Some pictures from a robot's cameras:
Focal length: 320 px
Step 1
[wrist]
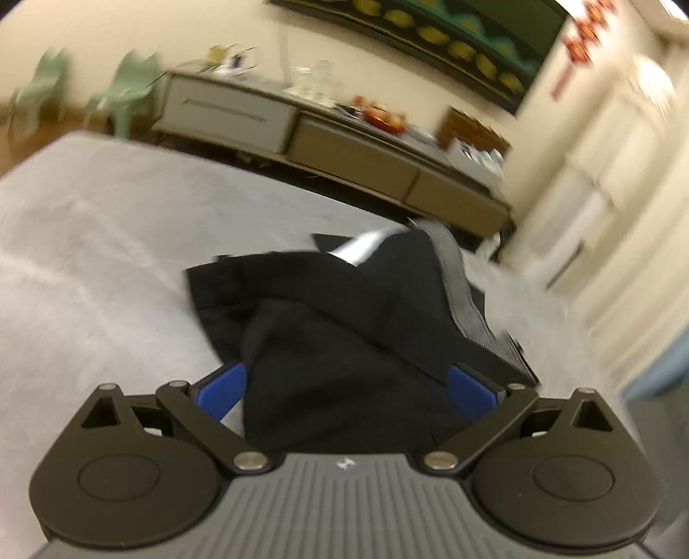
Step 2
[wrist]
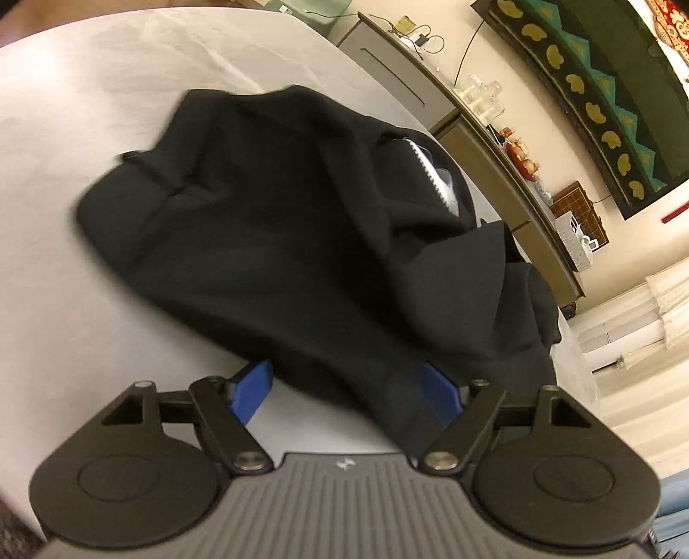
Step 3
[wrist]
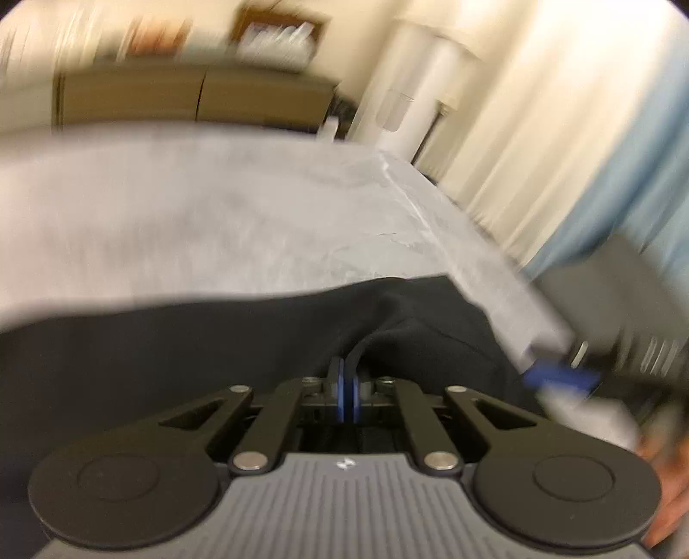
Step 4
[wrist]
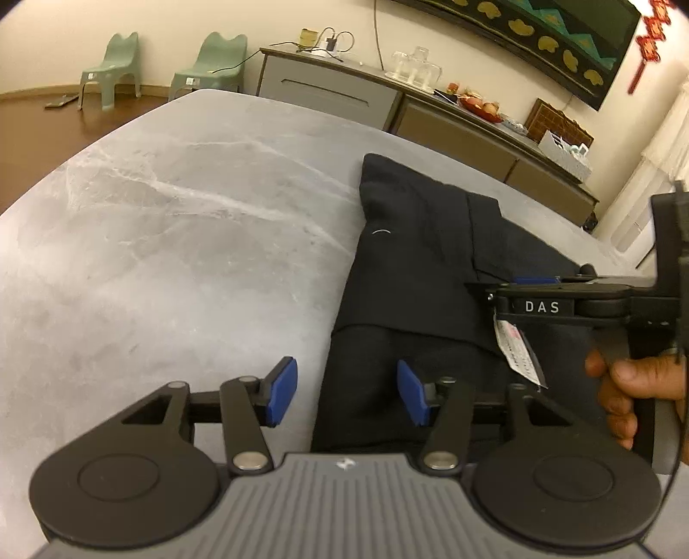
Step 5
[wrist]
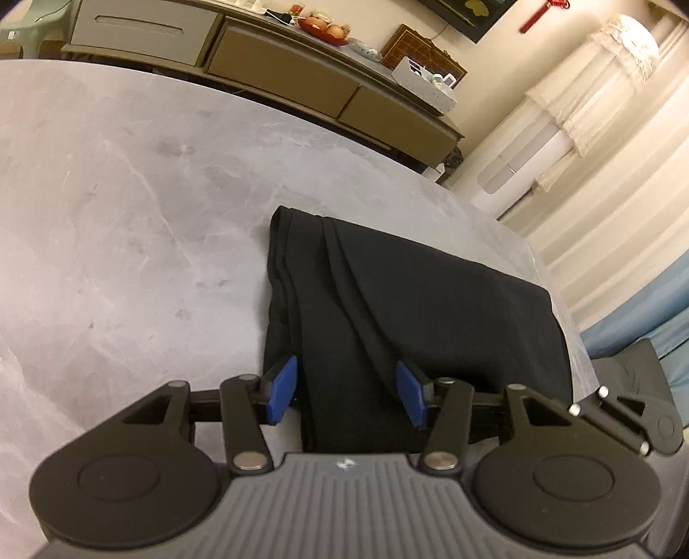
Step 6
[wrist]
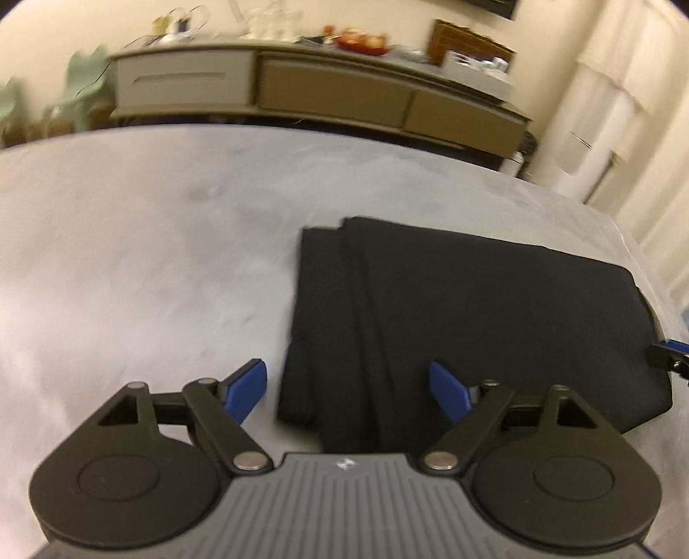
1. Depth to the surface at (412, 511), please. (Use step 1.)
47 mm or so.
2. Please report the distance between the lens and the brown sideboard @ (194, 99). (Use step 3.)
I'd estimate 915 mm.
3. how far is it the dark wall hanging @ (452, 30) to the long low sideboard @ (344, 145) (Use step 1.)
823 mm
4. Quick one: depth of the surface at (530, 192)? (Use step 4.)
1310 mm.
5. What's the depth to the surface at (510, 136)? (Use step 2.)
About 1366 mm.
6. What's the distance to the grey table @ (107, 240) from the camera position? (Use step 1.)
Roughly 279 mm from the viewpoint.
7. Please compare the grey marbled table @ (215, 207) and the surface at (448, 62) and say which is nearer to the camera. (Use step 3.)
The closer one is the grey marbled table @ (215, 207).
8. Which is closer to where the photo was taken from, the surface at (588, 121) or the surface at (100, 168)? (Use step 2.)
The surface at (100, 168) is nearer.
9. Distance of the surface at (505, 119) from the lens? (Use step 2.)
Close to 1340 mm.
